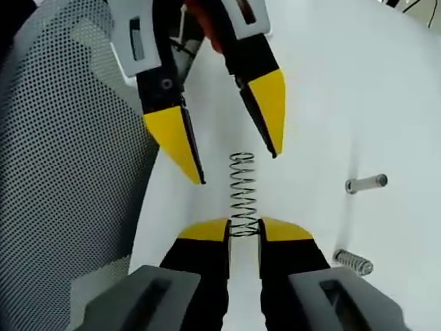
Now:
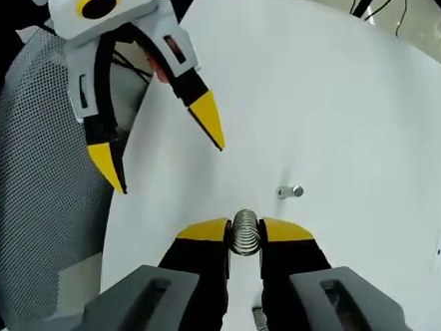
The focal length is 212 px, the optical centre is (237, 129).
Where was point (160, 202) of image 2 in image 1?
[207, 204]
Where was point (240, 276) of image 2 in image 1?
hidden
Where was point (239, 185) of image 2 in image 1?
[304, 181]
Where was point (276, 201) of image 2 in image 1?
[346, 197]
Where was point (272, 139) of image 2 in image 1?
[336, 128]
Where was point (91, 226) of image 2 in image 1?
[113, 232]
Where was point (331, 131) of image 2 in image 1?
[391, 121]
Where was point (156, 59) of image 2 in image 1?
moved
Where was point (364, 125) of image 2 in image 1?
[418, 117]
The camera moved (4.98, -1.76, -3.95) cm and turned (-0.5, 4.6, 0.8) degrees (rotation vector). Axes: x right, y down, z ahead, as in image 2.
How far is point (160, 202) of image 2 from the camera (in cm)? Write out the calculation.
Same point in image 1: (207, 204)
Lens distortion: too large to triangulate
Depth ≈ 23.6 cm
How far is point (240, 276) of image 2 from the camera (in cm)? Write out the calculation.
Same point in image 1: hidden, so can't triangulate
Depth ≈ 21.1 cm
